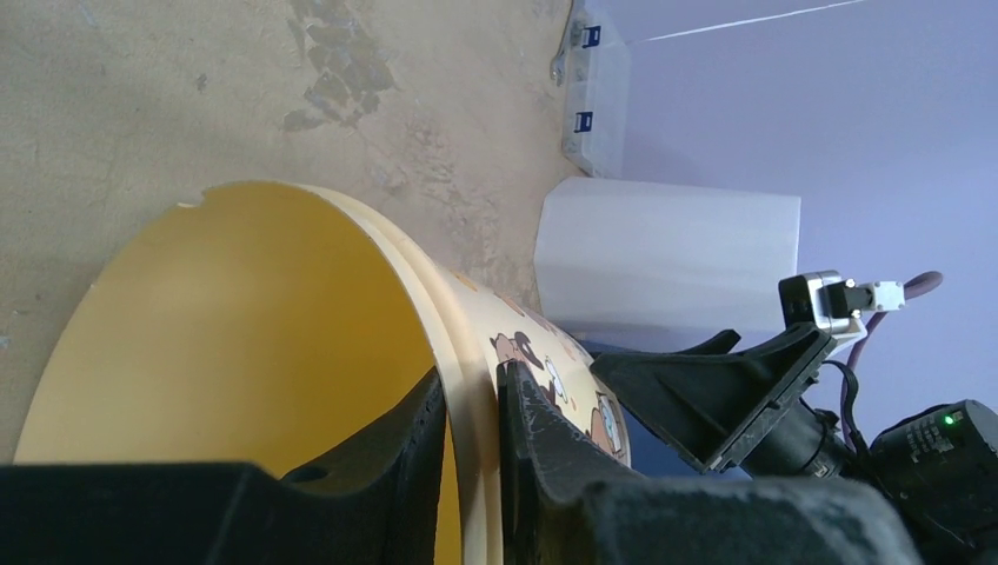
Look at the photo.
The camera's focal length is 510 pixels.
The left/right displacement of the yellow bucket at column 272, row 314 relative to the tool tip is 9.7 centimetres to the left.
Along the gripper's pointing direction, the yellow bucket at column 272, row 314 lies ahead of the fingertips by 6.1 centimetres.
